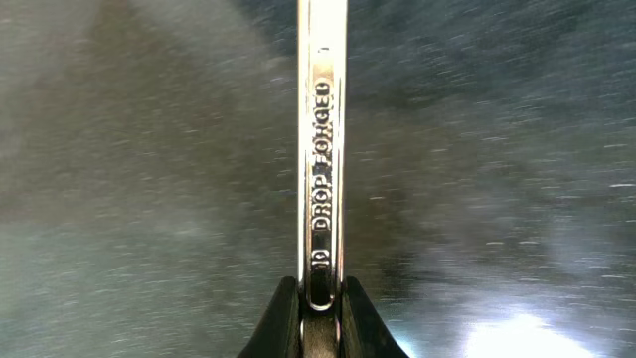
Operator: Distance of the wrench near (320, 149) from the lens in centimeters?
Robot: 8.7
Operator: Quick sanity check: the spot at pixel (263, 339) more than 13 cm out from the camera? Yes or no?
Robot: No
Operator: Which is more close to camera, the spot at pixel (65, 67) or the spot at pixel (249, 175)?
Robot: spot at pixel (249, 175)
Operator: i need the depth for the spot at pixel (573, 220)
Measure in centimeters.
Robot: 17.5
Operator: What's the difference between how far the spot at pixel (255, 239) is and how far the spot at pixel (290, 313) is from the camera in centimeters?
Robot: 15.5
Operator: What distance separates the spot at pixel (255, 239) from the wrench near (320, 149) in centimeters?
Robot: 16.2
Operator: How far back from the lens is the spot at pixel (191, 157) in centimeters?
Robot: 26.8
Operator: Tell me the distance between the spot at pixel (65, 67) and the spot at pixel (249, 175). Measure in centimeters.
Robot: 21.6
